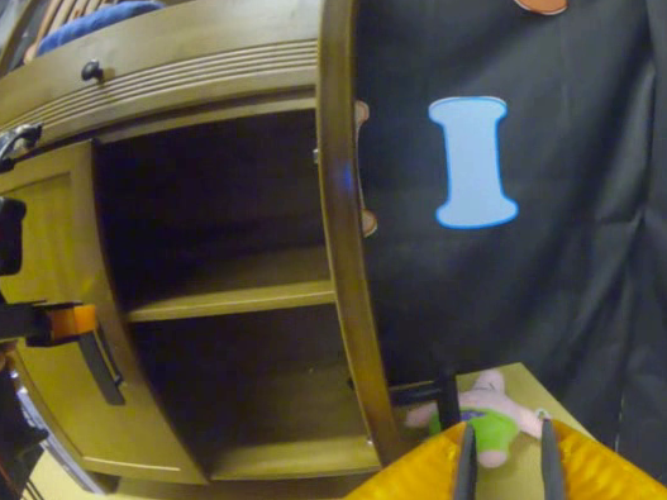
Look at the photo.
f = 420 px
For the log: distance between point (266,27) and the small plush toy @ (485,420)?
Answer:
0.621 metres
From the viewpoint of this shot, is the small plush toy @ (485,420) under 0.8 metres away?
Answer:
yes
How much more remote from the camera is point (657,62) than point (266,27)?
Answer:
0.256 metres
I'd like to know the distance between point (292,485) and point (657,62).
Answer:
1.204 metres
Given 0.15 metres, is point (557,484) nearer the camera than that?
Answer:
yes
Where along the depth axis is point (330,413), counting from the camera?
Answer:
0.636 metres
Which would the camera see as farther away: point (289,60) or point (292,485)?
Answer:
point (292,485)
is the camera less than 0.2 metres away from point (589,450)
Answer:
yes
